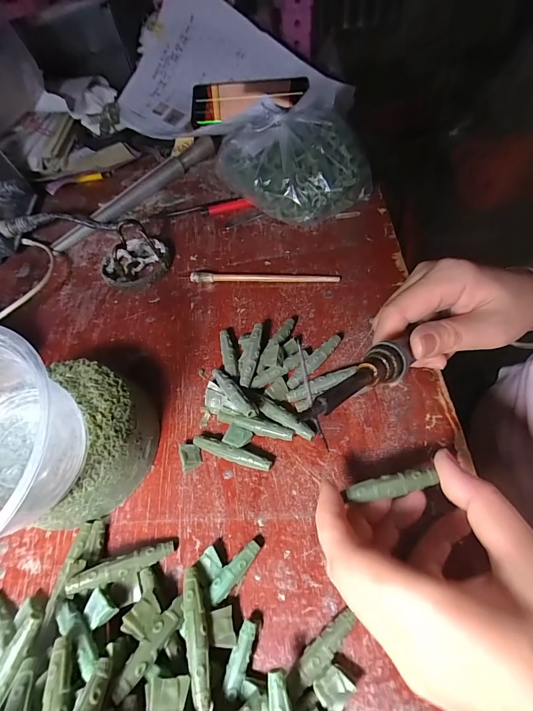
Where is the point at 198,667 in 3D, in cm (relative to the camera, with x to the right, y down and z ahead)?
(-3.2, 14.5, 15.8)

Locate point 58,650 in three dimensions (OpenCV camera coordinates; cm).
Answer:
(-9.6, 13.6, 15.7)

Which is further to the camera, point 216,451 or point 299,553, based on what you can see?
point 216,451

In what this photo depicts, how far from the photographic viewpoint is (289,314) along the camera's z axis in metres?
0.30

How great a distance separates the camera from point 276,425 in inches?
9.16

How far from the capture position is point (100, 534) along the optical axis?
211mm

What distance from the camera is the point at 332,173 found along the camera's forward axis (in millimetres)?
335

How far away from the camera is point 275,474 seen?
0.738 feet

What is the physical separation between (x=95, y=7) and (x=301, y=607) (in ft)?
2.13

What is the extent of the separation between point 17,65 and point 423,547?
0.63 m

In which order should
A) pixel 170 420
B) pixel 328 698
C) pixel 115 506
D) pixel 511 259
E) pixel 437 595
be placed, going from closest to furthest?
pixel 437 595 → pixel 328 698 → pixel 115 506 → pixel 170 420 → pixel 511 259

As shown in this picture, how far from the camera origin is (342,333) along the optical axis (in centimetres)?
28.0

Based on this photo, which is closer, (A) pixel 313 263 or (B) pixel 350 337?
(B) pixel 350 337

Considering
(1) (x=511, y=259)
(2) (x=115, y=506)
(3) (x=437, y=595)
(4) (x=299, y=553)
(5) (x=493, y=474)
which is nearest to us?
(3) (x=437, y=595)

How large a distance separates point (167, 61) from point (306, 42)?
9.57 inches

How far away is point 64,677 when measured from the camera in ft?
0.49

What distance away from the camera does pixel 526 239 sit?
1.47m

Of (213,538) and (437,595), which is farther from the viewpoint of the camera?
(213,538)

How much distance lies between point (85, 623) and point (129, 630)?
2.4 centimetres

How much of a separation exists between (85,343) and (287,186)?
0.24m

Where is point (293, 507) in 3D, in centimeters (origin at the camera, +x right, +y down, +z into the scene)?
(1.7, 9.5, 21.3)

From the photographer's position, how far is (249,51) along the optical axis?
0.46 metres

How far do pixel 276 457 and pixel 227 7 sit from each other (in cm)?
53.6
